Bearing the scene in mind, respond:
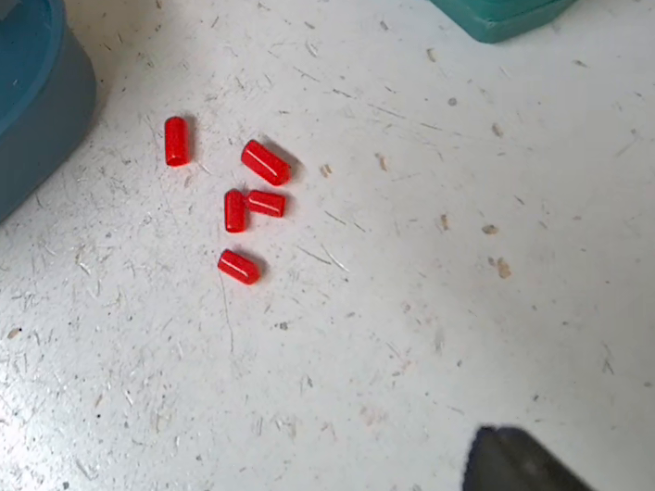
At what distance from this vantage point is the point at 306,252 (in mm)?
283

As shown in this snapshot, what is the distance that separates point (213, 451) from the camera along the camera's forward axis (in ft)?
0.878

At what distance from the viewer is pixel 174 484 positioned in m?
0.266

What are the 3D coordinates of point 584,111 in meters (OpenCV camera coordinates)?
(0.099, -0.054, 0.287)

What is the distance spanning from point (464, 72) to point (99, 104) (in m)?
0.177

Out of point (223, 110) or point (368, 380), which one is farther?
point (223, 110)

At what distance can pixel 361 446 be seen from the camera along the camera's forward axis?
26.5cm

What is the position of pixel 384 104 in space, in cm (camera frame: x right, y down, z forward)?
(2.4, -6.1, 29.5)

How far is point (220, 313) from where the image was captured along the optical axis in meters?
0.280

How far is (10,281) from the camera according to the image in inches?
11.43

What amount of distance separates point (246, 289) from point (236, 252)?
1.6 cm

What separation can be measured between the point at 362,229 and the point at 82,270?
0.429 feet

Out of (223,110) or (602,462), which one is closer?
(602,462)

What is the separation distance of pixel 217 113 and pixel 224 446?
0.140 metres

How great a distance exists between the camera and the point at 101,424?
0.272 metres

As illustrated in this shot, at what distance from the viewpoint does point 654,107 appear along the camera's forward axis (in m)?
0.285

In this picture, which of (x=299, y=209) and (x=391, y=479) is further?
(x=299, y=209)

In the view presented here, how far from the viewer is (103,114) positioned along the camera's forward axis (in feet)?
1.006

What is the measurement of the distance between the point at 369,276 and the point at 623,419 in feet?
0.301

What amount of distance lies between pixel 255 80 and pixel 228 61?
18 mm

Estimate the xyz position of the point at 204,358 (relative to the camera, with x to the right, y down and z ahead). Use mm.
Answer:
(-54, 44, 276)
